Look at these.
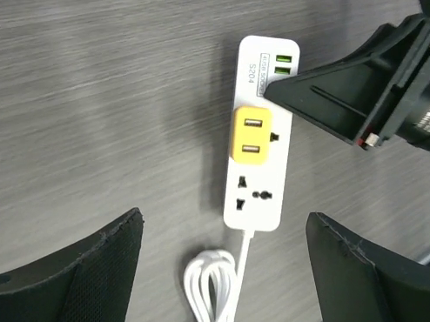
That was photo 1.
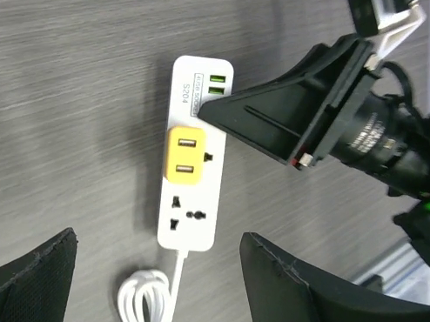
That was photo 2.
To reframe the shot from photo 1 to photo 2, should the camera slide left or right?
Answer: Right
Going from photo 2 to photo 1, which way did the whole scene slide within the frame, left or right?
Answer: Right
